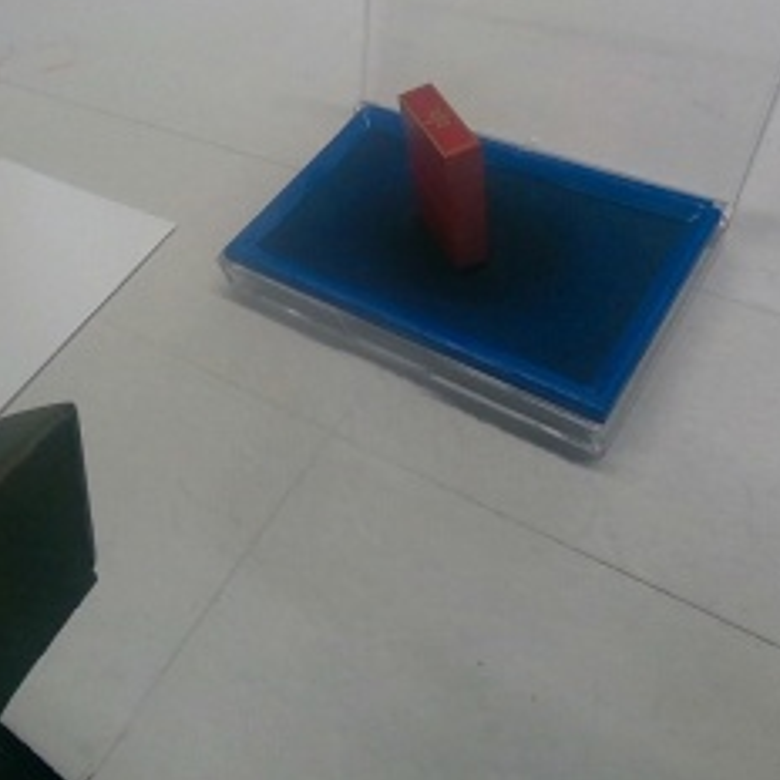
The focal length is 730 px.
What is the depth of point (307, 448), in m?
0.211
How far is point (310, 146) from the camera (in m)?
0.290
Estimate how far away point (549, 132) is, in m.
0.272
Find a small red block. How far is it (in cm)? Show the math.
Position in the image: (445, 173)
Endpoints: (435, 90), (464, 266)
Size in the image = √((464 - 435)² + (266 - 90)²) = 178 px
Physical size ≈ 5.0 cm
Depth = focal length · physical size / size in the image = 730 · 5.0 / 178 = 20.5 cm
